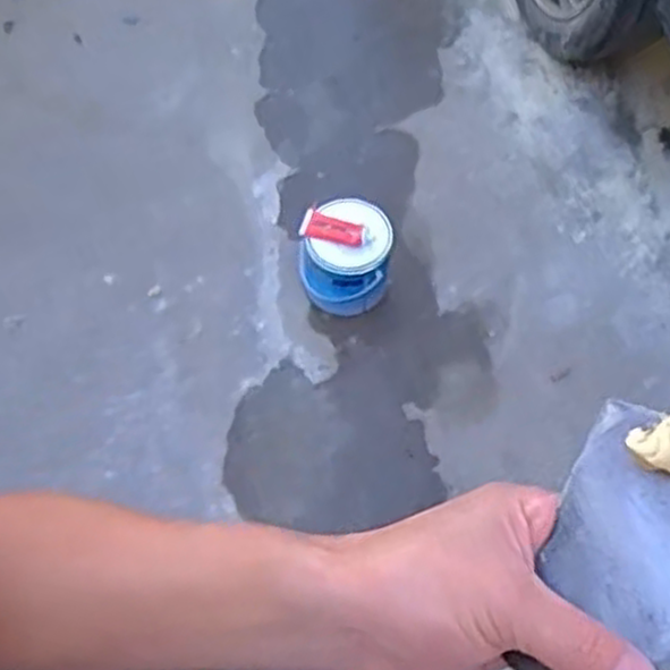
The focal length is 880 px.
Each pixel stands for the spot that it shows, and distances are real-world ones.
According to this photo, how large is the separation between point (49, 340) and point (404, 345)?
0.64 metres

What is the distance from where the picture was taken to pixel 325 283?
61.12 inches

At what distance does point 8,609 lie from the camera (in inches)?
14.80

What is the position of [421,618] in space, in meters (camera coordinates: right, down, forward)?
(0.031, 0.099, 0.315)

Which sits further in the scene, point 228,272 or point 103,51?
point 103,51

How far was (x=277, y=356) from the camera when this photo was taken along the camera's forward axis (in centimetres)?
158.4

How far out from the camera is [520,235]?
175.2cm

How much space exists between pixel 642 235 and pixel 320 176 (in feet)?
2.17

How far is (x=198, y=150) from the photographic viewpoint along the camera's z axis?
1.78 m

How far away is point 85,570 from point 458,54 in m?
1.79

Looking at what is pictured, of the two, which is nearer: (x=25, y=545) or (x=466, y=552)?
(x=466, y=552)

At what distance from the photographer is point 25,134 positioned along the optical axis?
5.811 ft

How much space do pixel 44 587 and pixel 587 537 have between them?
0.22 meters

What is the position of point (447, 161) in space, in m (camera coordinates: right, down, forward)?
(0.236, -0.366, 1.819)

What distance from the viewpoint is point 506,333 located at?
1651mm

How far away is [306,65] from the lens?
1931 millimetres

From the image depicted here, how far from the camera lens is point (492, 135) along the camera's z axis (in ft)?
6.07

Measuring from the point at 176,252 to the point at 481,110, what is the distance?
0.73 meters

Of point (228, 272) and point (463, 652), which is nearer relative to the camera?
point (463, 652)

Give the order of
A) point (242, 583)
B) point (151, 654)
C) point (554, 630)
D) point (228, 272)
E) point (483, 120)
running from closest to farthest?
1. point (554, 630)
2. point (242, 583)
3. point (151, 654)
4. point (228, 272)
5. point (483, 120)

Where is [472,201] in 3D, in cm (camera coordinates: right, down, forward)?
(28.2, -27.7, 178.4)

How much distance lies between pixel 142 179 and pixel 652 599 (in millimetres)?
1585

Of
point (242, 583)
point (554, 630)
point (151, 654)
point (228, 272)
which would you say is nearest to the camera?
point (554, 630)
